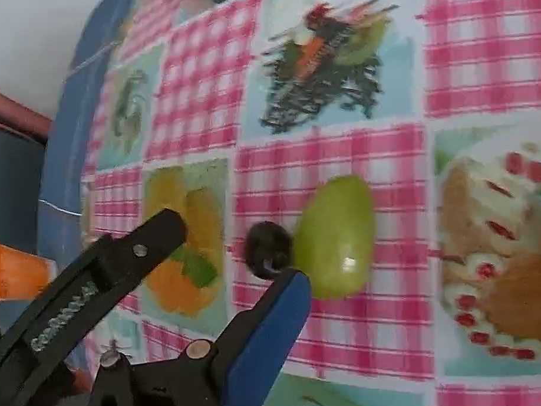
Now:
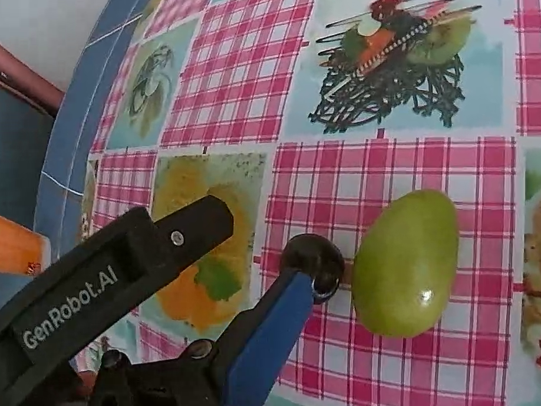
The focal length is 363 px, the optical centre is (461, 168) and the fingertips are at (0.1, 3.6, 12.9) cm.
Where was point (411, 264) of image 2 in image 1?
[336, 238]
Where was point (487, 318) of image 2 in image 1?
[408, 282]
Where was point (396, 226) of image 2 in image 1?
[324, 208]
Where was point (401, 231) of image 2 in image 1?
[328, 211]
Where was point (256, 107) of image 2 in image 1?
[218, 118]
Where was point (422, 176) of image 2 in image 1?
[350, 163]
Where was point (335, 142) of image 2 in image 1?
[281, 141]
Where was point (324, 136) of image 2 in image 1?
[272, 137]
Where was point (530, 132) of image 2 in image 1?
[436, 116]
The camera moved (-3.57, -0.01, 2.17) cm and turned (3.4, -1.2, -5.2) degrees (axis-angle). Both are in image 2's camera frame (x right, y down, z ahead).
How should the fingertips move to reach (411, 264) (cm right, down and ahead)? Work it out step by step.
In image 1: (336, 238)
Lens distortion: too large to triangulate
Depth by eye ≈ 11.6 cm
Right of the camera = (x - centre x) · depth / focal length = (411 - 461) · 11.6 / 363 = -1.6 cm
Down from the camera = (y - centre y) · depth / focal length = (264 - 168) · 11.6 / 363 = 3.1 cm
From the fingertips = (right, down, depth) - fingertips = (-1.6, 3.1, 11.6) - (0.1, 3.6, 12.9) = (-1.7, -0.5, -1.3) cm
Would closing now pinch that exact spot? yes
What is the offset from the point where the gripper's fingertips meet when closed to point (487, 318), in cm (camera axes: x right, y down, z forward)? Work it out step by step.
In image 1: (408, 282)
Lens distortion: small
With the camera's turn undone = (408, 282) rotated by (-3.4, 1.2, 5.2) degrees = (403, 301)
Shift in x = 403 - 487 = -84 px
Pixels from centre = 403 - 461 = -58 px
Depth = (focal length · move right - pixels from centre · move ahead) / shift = (363 · (-3.57) - (-58) · 2.17) / (-84) = (-1295.91 - (-125.86)) / (-84) = -1170.05 / (-84) = 13.9 cm
Right of the camera ≈ 1.1 cm
Down from the camera ≈ 6.1 cm
From the fingertips = (right, down, depth) - fingertips = (1.1, 6.1, 13.9) - (0.1, 3.6, 12.9) = (1.0, 2.5, 1.0) cm
Would closing now pinch that exact spot? no
